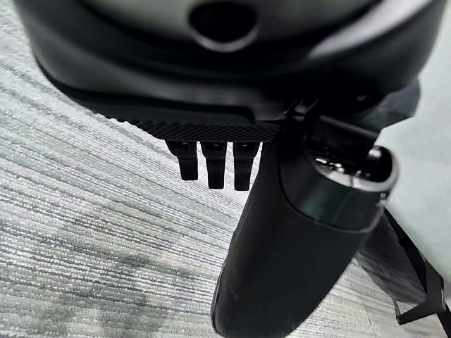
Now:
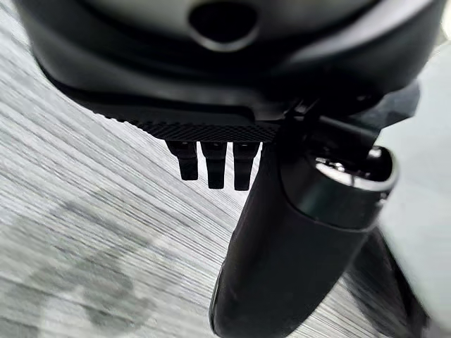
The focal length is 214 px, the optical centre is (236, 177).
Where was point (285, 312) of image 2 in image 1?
on the gripper
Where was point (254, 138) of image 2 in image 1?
on the gripper
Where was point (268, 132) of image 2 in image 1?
on the gripper
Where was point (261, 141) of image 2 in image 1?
on the gripper
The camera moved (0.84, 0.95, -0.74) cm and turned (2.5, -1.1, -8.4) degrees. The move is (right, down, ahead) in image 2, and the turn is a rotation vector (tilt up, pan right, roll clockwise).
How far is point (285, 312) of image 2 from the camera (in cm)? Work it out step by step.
Match in image 1: it moves with the camera, so can't triangulate
Depth ~ 7.5 cm
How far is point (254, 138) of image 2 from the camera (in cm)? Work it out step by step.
Match in image 1: it moves with the camera, so can't triangulate
Depth ~ 7.8 cm
